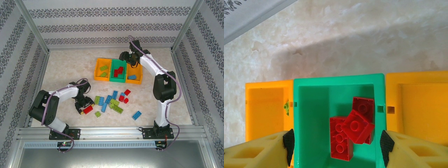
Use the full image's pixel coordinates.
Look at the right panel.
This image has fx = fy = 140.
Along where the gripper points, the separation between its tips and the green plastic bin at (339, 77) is 0.08 metres.
